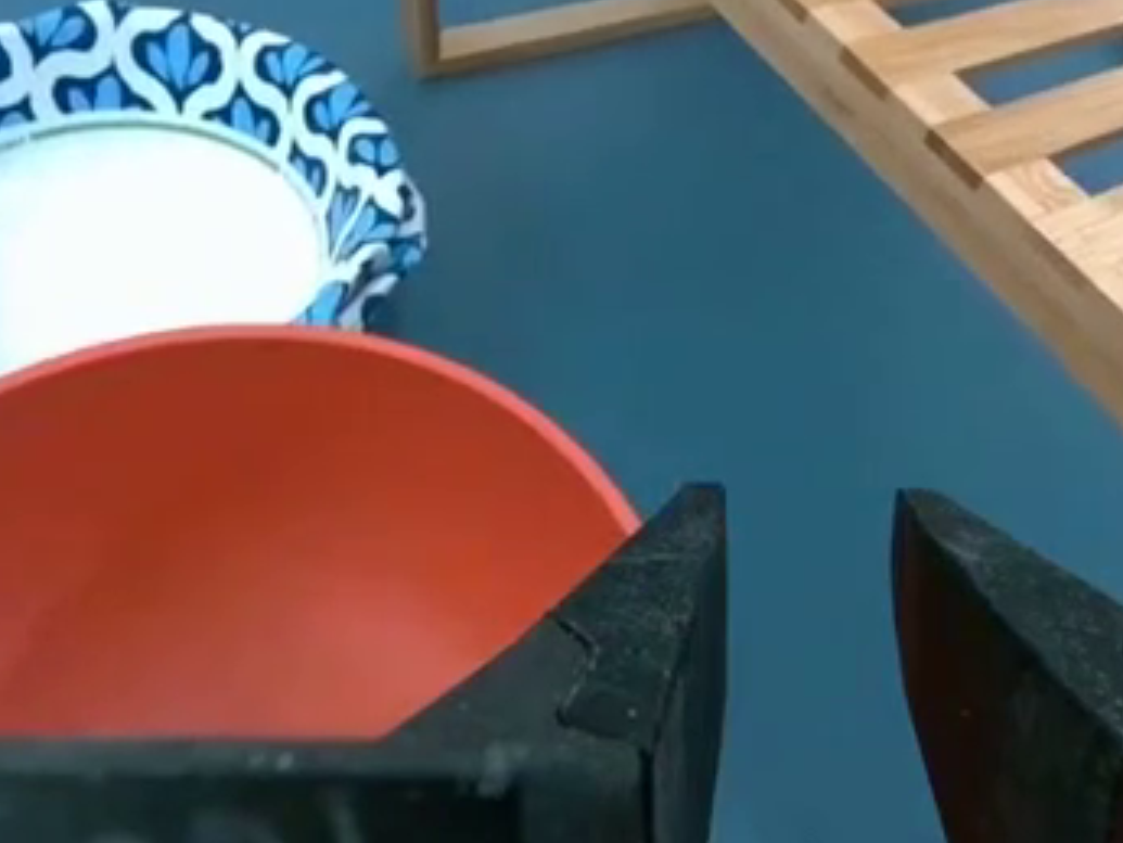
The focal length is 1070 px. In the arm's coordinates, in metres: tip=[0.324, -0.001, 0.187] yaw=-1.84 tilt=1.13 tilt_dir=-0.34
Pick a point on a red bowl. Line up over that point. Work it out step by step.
Red bowl: at (148, 509)
Going straight down, the gripper lands: below the picture
Gap right in the picture ~ -0.110 m
Gap up in the picture ~ 0.065 m
Picture right, in the arm's axes = (cos(yaw), sin(yaw)) = (cos(-1.84), sin(-1.84)) = (-0.266, -0.964)
Picture up, in the arm's axes = (-sin(yaw), cos(yaw)) = (0.964, -0.266)
Move = gap right * picture right + gap up * picture up = -0.110 * (-0.266, -0.964) + 0.065 * (0.964, -0.266) = (0.092, 0.089) m
Goal = tip + move = (0.324, -0.001) + (0.092, 0.089) = (0.416, 0.088) m
Distance to move = sqrt(0.092**2 + 0.089**2) = 0.128 m
Already lined up (within 0.02 m)? 0.128 >= 0.02, so no
